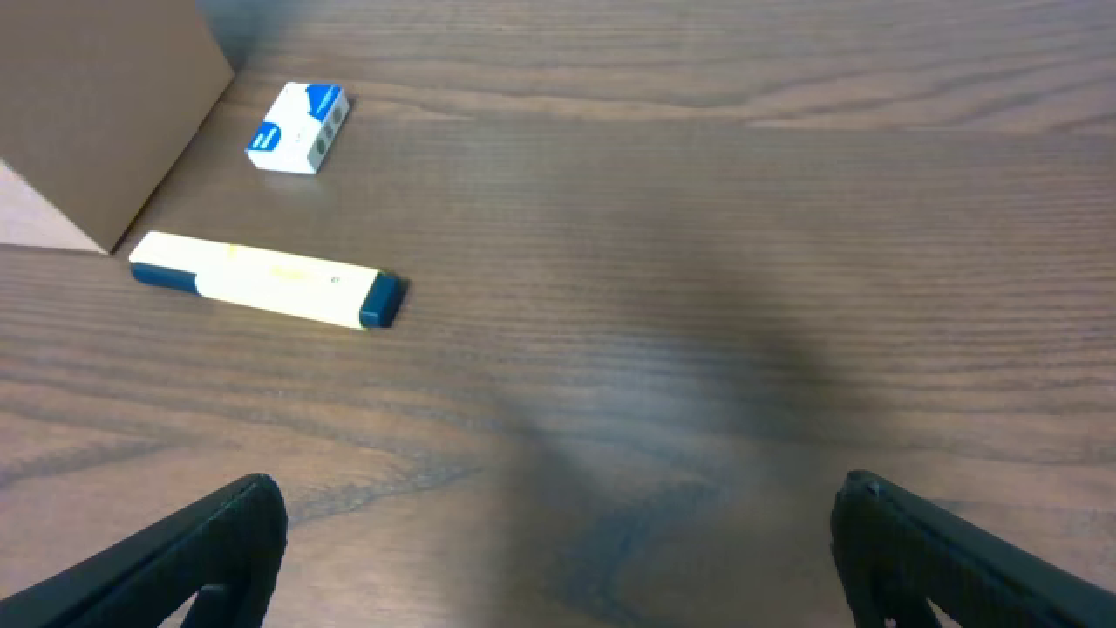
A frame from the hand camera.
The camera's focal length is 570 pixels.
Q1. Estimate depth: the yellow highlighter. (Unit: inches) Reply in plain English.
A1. Relative to the camera, the yellow highlighter sits at a depth of 9.0 inches.

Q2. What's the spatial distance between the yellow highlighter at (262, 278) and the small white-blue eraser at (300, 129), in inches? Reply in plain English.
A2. The Euclidean distance from the yellow highlighter to the small white-blue eraser measures 3.5 inches.

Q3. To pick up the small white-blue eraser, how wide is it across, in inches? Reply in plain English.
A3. Measured across, the small white-blue eraser comes to 1.4 inches.

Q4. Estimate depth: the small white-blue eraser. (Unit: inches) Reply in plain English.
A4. Looking through the camera, the small white-blue eraser is about 10.8 inches away.

